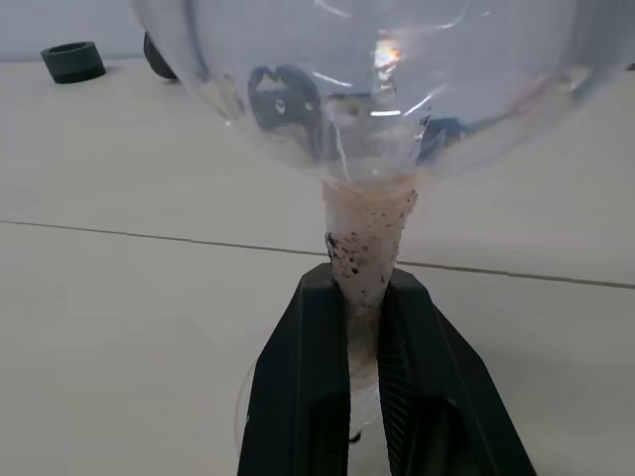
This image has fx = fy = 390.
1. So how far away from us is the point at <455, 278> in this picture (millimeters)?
168 millimeters.
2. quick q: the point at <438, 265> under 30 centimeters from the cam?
Yes.
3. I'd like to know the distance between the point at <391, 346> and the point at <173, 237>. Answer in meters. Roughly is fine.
0.17 meters.
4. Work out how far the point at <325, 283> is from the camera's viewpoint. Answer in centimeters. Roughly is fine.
8 centimeters.
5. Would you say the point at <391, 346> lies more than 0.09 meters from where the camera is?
No.
